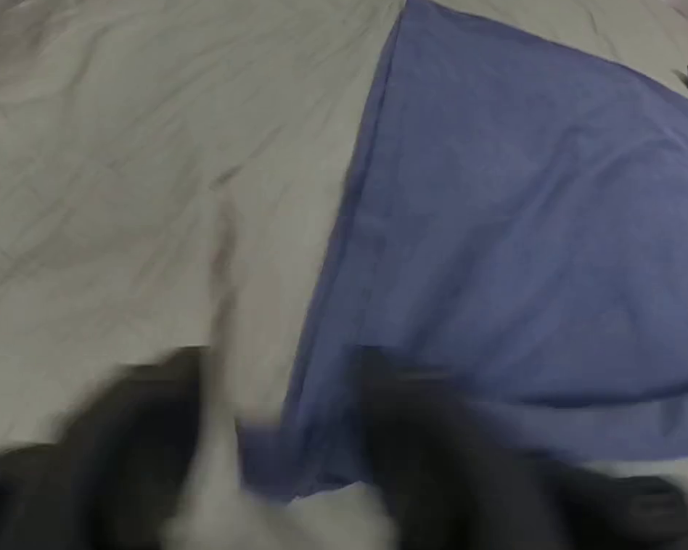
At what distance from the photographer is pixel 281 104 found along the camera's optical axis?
0.276 meters

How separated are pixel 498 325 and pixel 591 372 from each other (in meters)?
0.068

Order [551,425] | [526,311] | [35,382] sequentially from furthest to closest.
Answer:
[526,311], [551,425], [35,382]

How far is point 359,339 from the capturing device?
0.202m

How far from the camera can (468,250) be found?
9.49 inches

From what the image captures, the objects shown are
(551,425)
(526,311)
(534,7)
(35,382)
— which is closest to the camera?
(35,382)

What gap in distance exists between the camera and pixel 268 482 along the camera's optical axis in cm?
16.4

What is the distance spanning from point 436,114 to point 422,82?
4.1 centimetres

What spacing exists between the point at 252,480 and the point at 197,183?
0.165m

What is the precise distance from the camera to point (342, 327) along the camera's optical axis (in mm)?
203

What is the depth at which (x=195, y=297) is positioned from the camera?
196 mm

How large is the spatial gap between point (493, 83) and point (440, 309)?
23.8 centimetres

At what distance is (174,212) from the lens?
217 millimetres

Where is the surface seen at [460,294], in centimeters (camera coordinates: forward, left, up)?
(22.6, -6.4, -1.3)

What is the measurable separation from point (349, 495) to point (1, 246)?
22.6 cm

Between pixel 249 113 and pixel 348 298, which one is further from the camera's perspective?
pixel 249 113

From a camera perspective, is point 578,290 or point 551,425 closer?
point 551,425

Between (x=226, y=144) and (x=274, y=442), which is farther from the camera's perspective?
(x=226, y=144)

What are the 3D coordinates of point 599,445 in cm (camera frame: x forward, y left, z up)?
(19.6, -14.2, -10.2)

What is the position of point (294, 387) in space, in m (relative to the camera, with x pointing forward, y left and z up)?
(0.185, 0.021, -0.052)

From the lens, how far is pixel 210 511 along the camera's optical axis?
0.510ft

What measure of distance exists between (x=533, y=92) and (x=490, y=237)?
192 mm

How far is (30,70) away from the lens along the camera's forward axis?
0.257 meters
